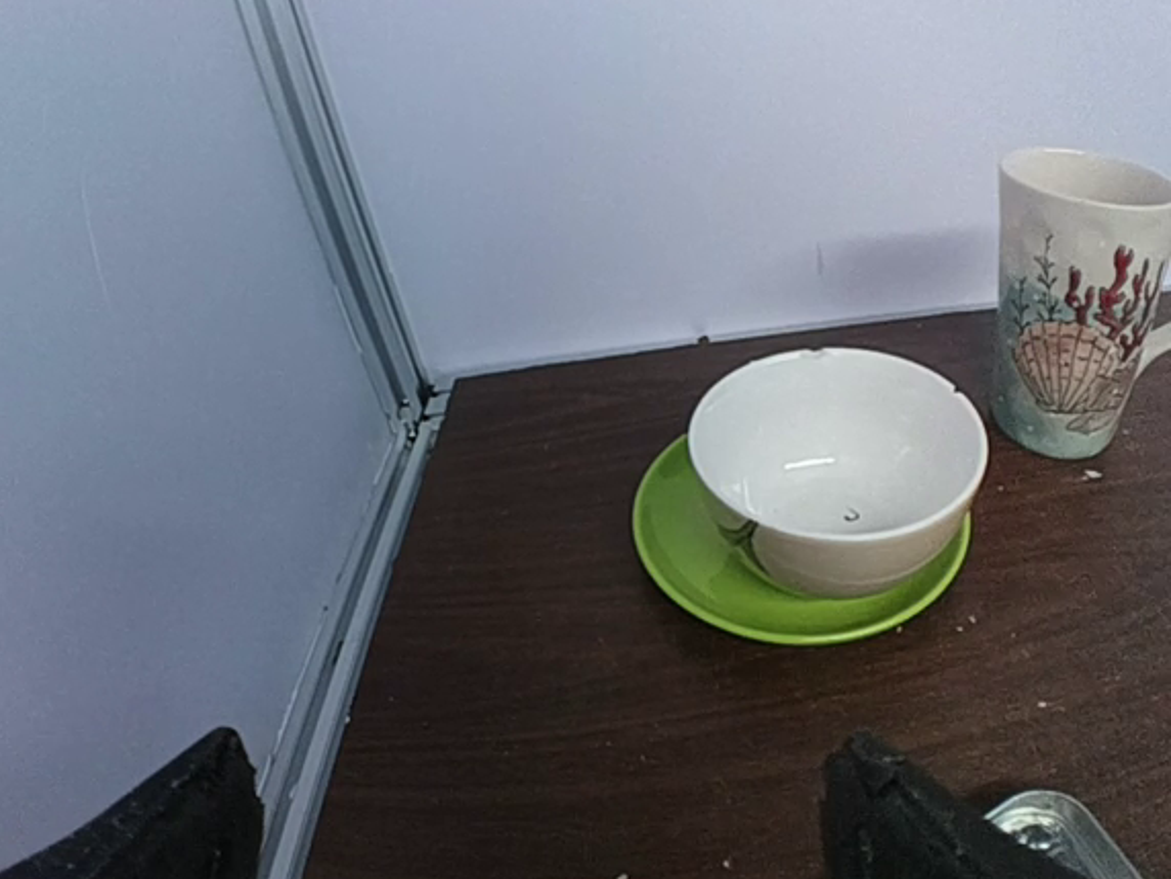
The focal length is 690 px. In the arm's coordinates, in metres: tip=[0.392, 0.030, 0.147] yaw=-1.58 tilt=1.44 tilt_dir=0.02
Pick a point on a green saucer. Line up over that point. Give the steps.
Green saucer: pixel (701, 570)
Spot straight below the gripper: below the picture
Offset right in the picture ~ 0.043 m
Offset up in the picture ~ 0.154 m
Picture right, in the arm's axes = (cos(yaw), sin(yaw)) = (cos(-1.58), sin(-1.58)) = (-0.009, -1.000)
Picture up, in the arm's axes = (-sin(yaw), cos(yaw)) = (1.000, -0.009)
Move = offset right * picture right + offset up * picture up = 0.043 * (-0.009, -1.000) + 0.154 * (1.000, -0.009) = (0.154, -0.044) m
Goal = tip + move = (0.392, 0.030) + (0.154, -0.044) = (0.546, -0.014) m
Length of the move = sqrt(0.154**2 + (-0.044)**2) = 0.160 m
Lined up before moving (within 0.02 m)? 0.160 >= 0.02, so no
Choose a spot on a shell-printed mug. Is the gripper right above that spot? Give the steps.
Shell-printed mug: pixel (1086, 218)
Spot straight below the gripper: below the picture
Offset right in the picture ~ 0.229 m
Offset up in the picture ~ 0.175 m
Picture right, in the arm's axes = (cos(yaw), sin(yaw)) = (cos(-1.58), sin(-1.58)) = (-0.009, -1.000)
Picture up, in the arm's axes = (-sin(yaw), cos(yaw)) = (1.000, -0.009)
Move = offset right * picture right + offset up * picture up = 0.229 * (-0.009, -1.000) + 0.175 * (1.000, -0.009) = (0.173, -0.231) m
Goal = tip + move = (0.392, 0.030) + (0.173, -0.231) = (0.565, -0.201) m
Length of the move = sqrt(0.173**2 + (-0.231)**2) = 0.289 m
Lined up (within 0.02 m)? 0.289 >= 0.02, so no
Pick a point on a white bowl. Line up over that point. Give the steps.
White bowl: pixel (846, 451)
Spot straight below the gripper: below the picture
Offset right in the picture ~ 0.119 m
Offset up in the picture ~ 0.188 m
Picture right, in the arm's axes = (cos(yaw), sin(yaw)) = (cos(-1.58), sin(-1.58)) = (-0.009, -1.000)
Picture up, in the arm's axes = (-sin(yaw), cos(yaw)) = (1.000, -0.009)
Move = offset right * picture right + offset up * picture up = 0.119 * (-0.009, -1.000) + 0.188 * (1.000, -0.009) = (0.187, -0.121) m
Goal = tip + move = (0.392, 0.030) + (0.187, -0.121) = (0.579, -0.091) m
Length of the move = sqrt(0.187**2 + (-0.121)**2) = 0.223 m
Lined up before moving (within 0.02 m)? 0.223 >= 0.02, so no
